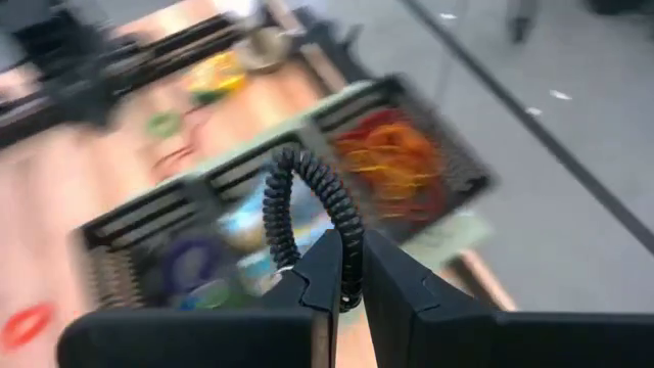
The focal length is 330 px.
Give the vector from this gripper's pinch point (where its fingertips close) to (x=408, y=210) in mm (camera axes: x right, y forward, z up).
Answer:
(73, 219, -6)

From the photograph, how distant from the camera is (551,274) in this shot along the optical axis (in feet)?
4.070

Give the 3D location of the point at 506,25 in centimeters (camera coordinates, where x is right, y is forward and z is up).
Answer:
(99.9, 179.7, 87.9)

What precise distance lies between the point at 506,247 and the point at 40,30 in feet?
4.741

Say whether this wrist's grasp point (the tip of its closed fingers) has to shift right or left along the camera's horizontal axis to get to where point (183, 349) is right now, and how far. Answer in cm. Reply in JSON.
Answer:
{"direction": "left", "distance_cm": 2.5}

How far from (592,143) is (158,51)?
1.734 meters

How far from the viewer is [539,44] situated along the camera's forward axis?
5.655ft

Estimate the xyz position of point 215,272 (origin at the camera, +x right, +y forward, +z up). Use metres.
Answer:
(-0.102, 0.311, -0.082)

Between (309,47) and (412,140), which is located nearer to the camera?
(412,140)

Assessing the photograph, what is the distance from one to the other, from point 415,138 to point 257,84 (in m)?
0.370

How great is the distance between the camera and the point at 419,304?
0.061 meters

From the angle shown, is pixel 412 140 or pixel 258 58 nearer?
pixel 412 140

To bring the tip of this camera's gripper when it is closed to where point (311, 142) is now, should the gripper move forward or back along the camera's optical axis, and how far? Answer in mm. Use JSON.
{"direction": "forward", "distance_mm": 206}

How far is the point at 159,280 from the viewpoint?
31.4 cm

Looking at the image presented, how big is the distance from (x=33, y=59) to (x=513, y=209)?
1502 mm

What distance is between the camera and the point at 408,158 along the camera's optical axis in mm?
337

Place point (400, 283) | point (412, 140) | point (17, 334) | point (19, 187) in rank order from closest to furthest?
point (400, 283) → point (412, 140) → point (17, 334) → point (19, 187)

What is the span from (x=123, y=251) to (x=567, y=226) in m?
1.541

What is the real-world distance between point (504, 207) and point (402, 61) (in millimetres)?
886

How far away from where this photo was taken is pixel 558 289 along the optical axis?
121.6 centimetres

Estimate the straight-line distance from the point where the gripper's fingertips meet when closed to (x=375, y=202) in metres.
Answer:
0.230

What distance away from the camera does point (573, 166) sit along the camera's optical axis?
56.26 inches

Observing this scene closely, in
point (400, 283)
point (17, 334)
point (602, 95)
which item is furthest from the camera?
point (602, 95)

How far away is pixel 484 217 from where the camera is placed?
1350 millimetres

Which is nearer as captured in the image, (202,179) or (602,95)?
(202,179)

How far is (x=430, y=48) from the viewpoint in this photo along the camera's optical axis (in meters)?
1.751

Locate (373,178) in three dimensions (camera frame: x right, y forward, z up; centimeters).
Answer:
(5.1, 34.0, 0.7)
